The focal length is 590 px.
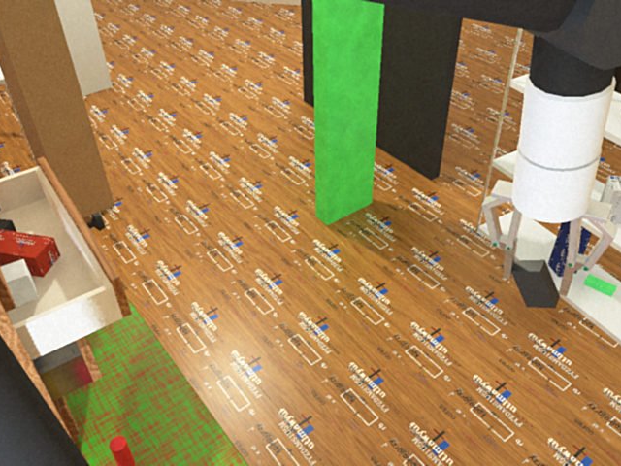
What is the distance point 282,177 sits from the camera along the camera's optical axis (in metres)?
2.45

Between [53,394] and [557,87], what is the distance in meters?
0.71

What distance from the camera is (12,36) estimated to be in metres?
1.78

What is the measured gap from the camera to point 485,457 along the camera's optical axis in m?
1.50

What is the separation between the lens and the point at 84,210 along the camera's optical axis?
2.25m

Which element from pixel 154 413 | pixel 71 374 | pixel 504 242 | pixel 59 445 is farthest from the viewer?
pixel 154 413

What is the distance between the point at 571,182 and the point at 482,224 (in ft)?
5.57

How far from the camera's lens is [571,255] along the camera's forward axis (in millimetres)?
598

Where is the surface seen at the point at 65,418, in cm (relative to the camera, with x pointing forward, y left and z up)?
(82.3, 34.2, -25.9)

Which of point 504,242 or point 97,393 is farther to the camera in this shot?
point 97,393

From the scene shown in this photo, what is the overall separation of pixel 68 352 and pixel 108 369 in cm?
12.0

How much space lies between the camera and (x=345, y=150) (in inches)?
80.66

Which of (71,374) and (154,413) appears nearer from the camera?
(71,374)

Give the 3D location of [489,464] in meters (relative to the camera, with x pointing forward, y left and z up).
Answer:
(1.486, -0.450, -0.581)

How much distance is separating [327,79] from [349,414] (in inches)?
39.01

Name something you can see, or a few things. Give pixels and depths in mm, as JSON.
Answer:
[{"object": "block", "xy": [536, 283], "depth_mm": 647}, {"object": "cylinder", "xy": [121, 451], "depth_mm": 794}]

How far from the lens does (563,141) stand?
49.4cm

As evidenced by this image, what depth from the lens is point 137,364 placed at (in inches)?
38.09
